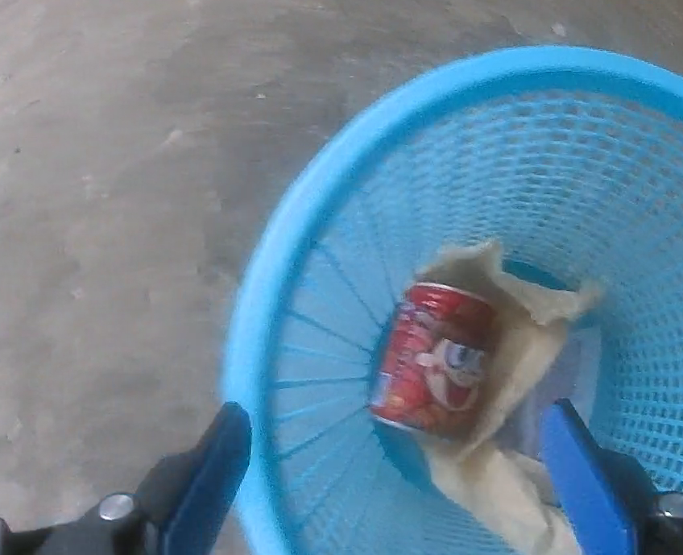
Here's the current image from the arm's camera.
Tell me the distance from the viewpoint to the spot at pixel column 571, row 485.
1: 0.165 m
2: 0.315 m
3: 0.086 m
3
Please tell me whether the spot at pixel column 562, row 230 or the spot at pixel column 478, row 25 is farther from the camera.
1: the spot at pixel column 562, row 230
2: the spot at pixel column 478, row 25
2
I need to know: is the spot at pixel column 116, row 504 over 0.1 m from the camera?
1: Yes
2: No
2
What is the true 3D distance from the spot at pixel column 528, row 72 to the spot at pixel column 174, row 322?
1: 0.570 m
2: 0.302 m
2
The spot at pixel column 528, row 72 or the spot at pixel column 14, row 330, farther from camera?
1: the spot at pixel column 14, row 330
2: the spot at pixel column 528, row 72
1
Work out how far the spot at pixel column 174, row 322 is from the camera's viewpoint.
1: 0.358 m
2: 0.761 m
1
How far do you reckon the spot at pixel column 562, row 230 is from the spot at pixel column 14, row 330?
1: 0.856 m
2: 0.434 m
2
